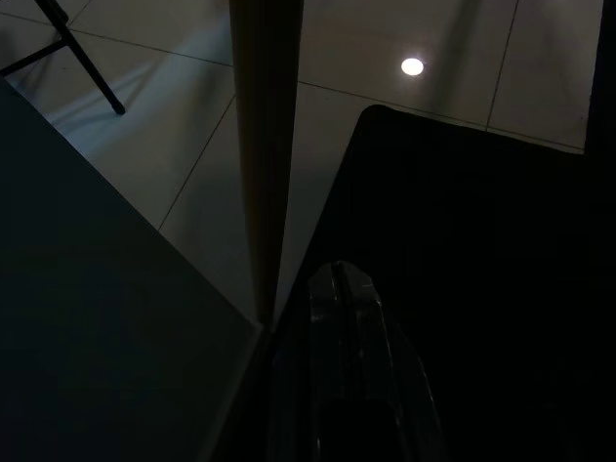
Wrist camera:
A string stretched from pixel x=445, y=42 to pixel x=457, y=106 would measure 20.5 cm.
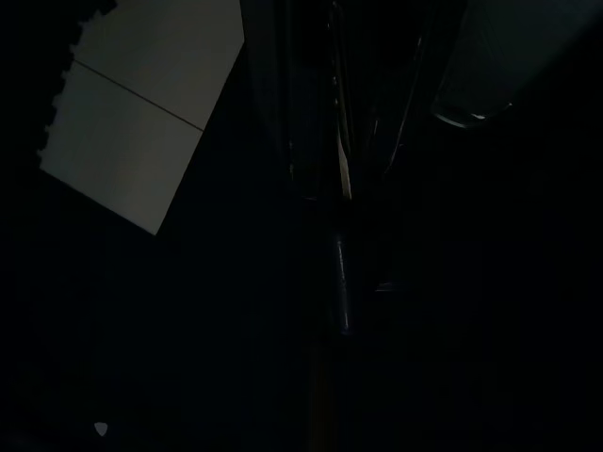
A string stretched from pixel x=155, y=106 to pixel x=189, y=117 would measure 7.2 cm.
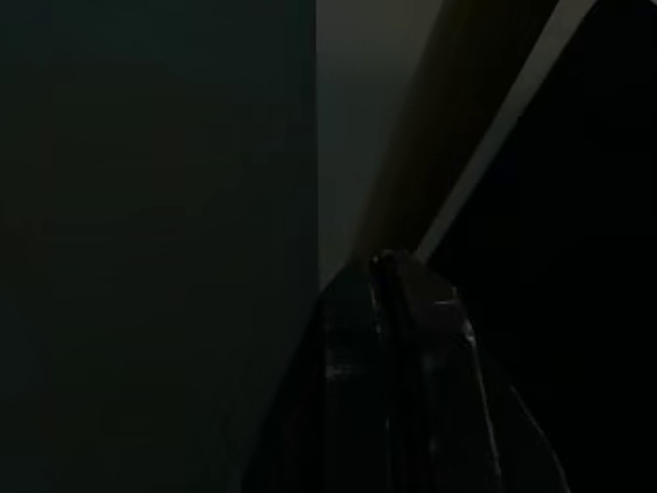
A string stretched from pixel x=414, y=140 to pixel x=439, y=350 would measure 39.7 cm.
